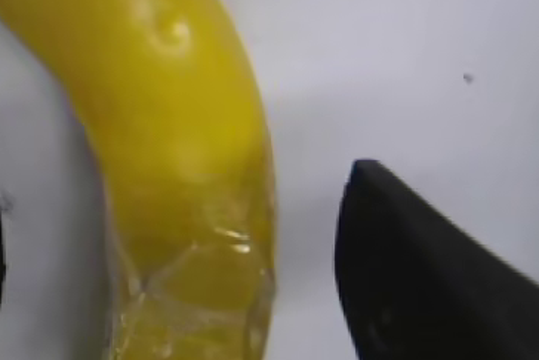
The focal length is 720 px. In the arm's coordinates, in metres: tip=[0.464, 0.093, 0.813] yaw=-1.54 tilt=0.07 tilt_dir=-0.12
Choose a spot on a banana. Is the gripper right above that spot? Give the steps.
Banana: at (151, 119)
Going straight down, the gripper lands at: (175, 227)
Gap right in the image ≈ -0.004 m
Gap up in the image ≈ 0.023 m
Image right, in the arm's axes = (cos(yaw), sin(yaw)) = (cos(-1.54), sin(-1.54)) = (0.031, -1.000)
Image up, in the arm's axes = (-sin(yaw), cos(yaw)) = (1.000, 0.031)
Move = gap right × image right + gap up × image up = -0.004 × (0.031, -1.000) + 0.023 × (1.000, 0.031) = (0.023, 0.005) m
New position = tip + move = (0.464, 0.093) + (0.023, 0.005) = (0.487, 0.098) m
Length of the move = √(0.023² + 0.005²) = 0.024 m
Lined up (within 0.02 m)? 0.024 ≥ 0.02, so no
